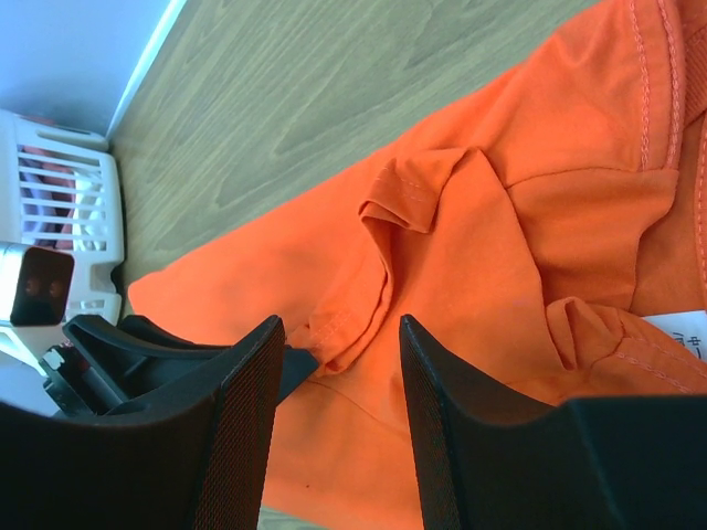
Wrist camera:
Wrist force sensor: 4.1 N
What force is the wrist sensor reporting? 4.1 N
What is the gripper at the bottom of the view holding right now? Nothing; its jaws are open and empty.
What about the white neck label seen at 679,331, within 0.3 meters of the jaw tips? Yes
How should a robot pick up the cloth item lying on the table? Pinch a raised fold gently and lift slowly so the fabric doesn't snag or slip.
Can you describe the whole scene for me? A rumpled orange garment is spread over a wood-grain surface, with the dark jaws of a gripper open above it. Another black gripper reaches in from the left, and a white slatted basket with some things inside sits near the upper left.
